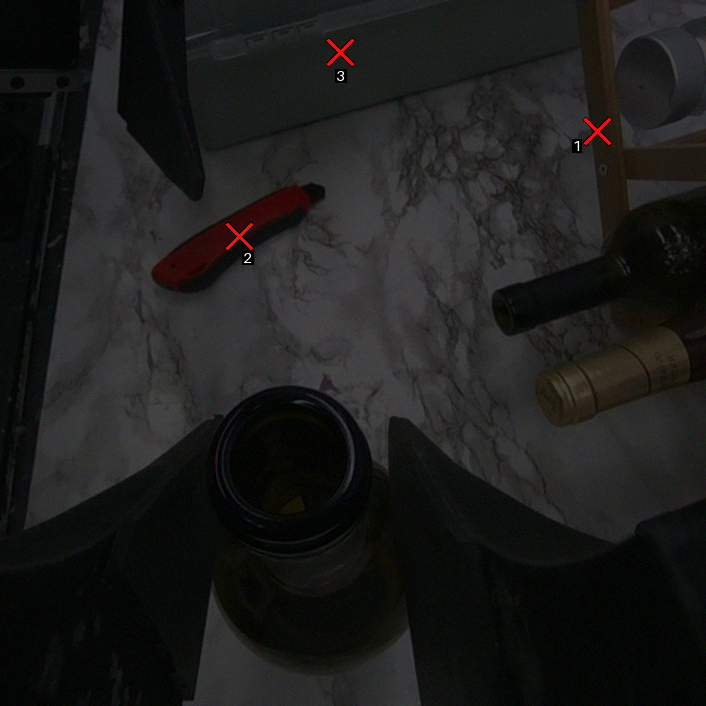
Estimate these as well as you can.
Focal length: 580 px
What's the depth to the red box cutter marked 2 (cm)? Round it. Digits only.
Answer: 46
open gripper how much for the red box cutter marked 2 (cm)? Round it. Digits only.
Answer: 3
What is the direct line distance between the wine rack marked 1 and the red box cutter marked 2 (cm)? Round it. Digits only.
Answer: 27
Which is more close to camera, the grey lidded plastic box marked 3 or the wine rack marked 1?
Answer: wine rack
